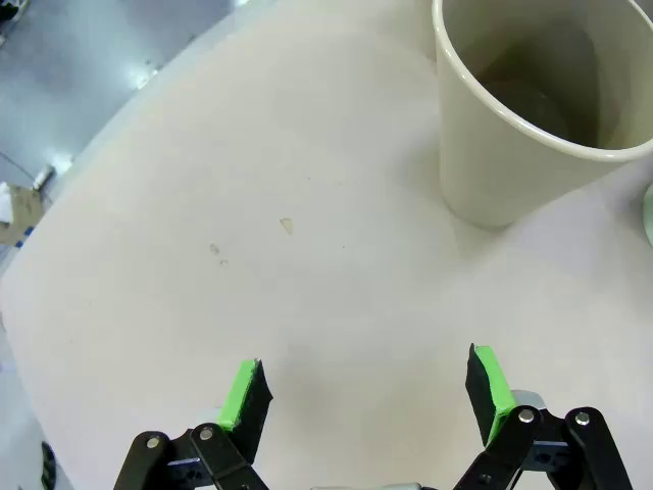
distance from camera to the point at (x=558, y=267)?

217mm

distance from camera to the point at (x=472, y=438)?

213mm

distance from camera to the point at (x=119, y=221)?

297mm

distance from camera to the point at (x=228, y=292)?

264mm

